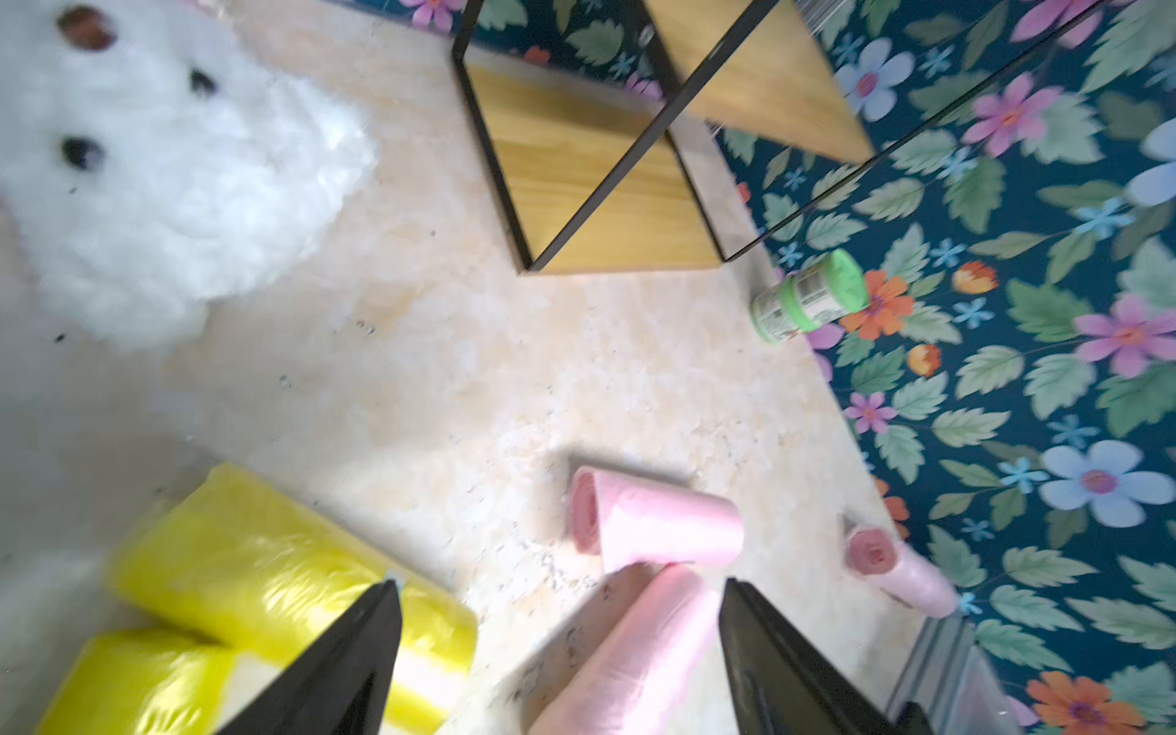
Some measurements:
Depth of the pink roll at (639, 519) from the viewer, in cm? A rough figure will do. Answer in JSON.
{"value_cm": 27}
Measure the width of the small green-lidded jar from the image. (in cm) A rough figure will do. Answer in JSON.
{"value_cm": 6}
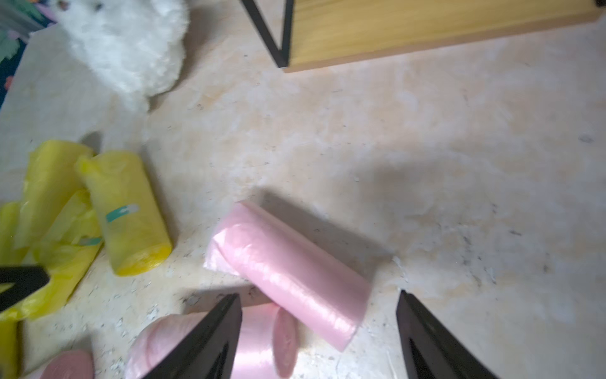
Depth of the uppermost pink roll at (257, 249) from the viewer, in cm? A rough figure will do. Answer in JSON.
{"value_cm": 17}
